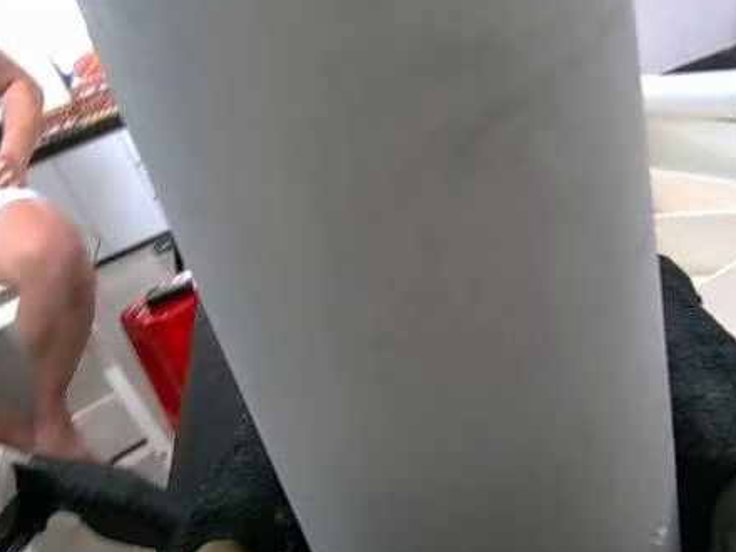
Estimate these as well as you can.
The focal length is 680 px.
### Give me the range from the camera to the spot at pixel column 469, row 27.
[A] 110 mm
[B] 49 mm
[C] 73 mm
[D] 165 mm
B

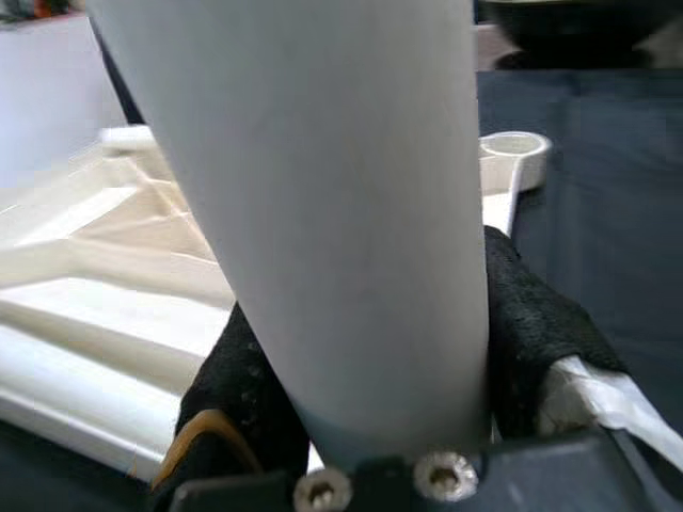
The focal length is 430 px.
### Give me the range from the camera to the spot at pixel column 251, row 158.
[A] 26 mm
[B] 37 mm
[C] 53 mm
C

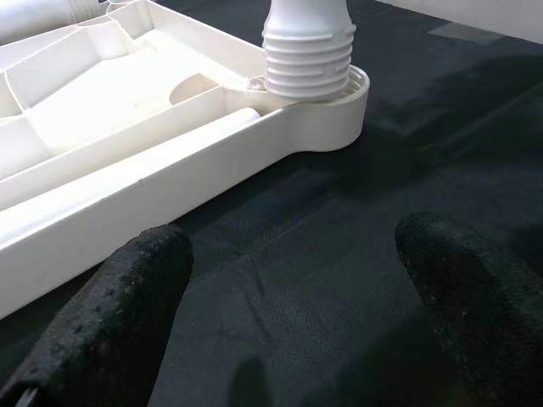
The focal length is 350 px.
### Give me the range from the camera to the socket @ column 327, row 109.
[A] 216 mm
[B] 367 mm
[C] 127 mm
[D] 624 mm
A

